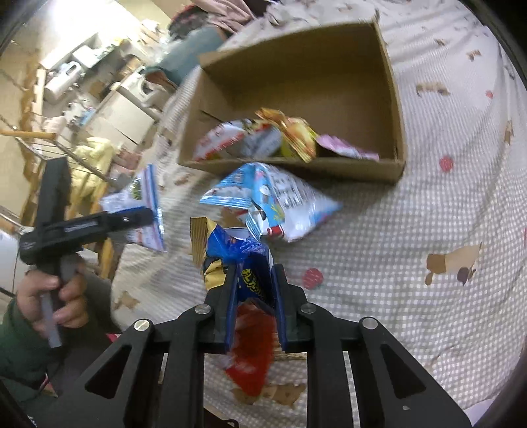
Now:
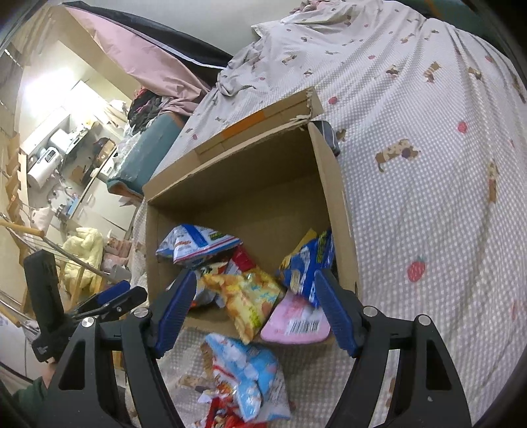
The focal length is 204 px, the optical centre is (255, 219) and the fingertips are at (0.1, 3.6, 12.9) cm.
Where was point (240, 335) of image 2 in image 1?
[301, 154]
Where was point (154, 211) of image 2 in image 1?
[206, 75]
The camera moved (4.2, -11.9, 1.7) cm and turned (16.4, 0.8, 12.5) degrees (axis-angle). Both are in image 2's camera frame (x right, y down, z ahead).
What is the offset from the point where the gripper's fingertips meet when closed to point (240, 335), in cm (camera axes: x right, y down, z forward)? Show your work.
Match in image 1: (301, 154)
Lens distortion: too large to triangulate
Depth ≈ 16.3 cm
Right of the camera ≈ -1.3 cm
Down from the camera ≈ 10.6 cm
Offset = (right, down, depth) - fingertips = (-1.3, 10.6, 16.3) - (0.1, 3.6, 12.9) = (-1.4, 7.0, 3.4) cm
If I closed now, would that point be between the fingertips? no
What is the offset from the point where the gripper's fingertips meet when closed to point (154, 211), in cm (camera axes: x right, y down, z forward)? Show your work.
Match in image 1: (206, 75)
Lens distortion: too large to triangulate
Depth ≈ 31.3 cm
Right of the camera ≈ -16.9 cm
Down from the camera ≈ -1.3 cm
Offset = (right, down, depth) - fingertips = (-16.9, -1.3, 31.3) - (0.1, 3.6, 12.9) = (-17.0, -4.9, 18.4) cm
If I closed now, would that point be between the fingertips? no
